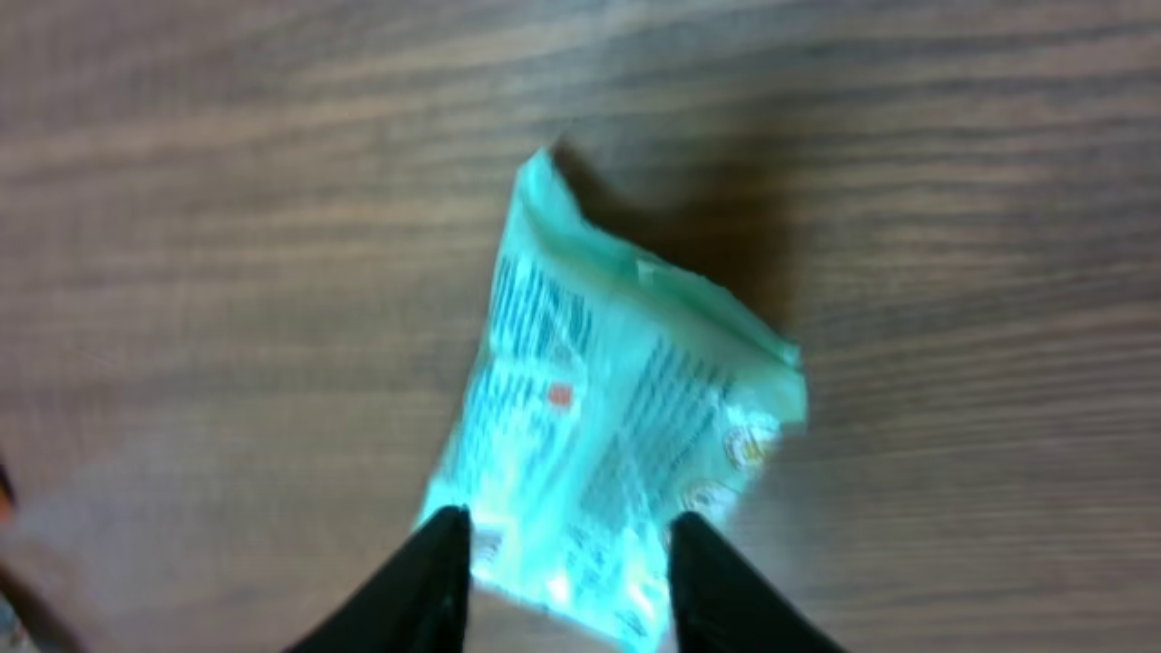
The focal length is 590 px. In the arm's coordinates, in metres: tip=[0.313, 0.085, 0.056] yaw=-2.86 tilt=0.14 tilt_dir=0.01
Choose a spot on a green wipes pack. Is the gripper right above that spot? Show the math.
Green wipes pack: at (635, 396)
Spot straight below the gripper: (596, 430)
Gap right in the image: about 0.008 m
Gap up in the image: about 0.009 m
Image right, in the arm's axes = (cos(yaw), sin(yaw)) = (cos(-2.86), sin(-2.86)) = (-0.961, -0.278)
Image up, in the arm's axes = (-sin(yaw), cos(yaw)) = (0.278, -0.961)
Move = gap right * image right + gap up * image up = 0.008 * (-0.961, -0.278) + 0.009 * (0.278, -0.961) = (-0.005, -0.011) m
New position = tip + move = (0.313, 0.085) + (-0.005, -0.011) = (0.308, 0.074) m
Length of the move = sqrt((-0.005)^2 + (-0.011)^2) = 0.012 m
Lined up (within 0.02 m)? 0.012 < 0.02, so yes
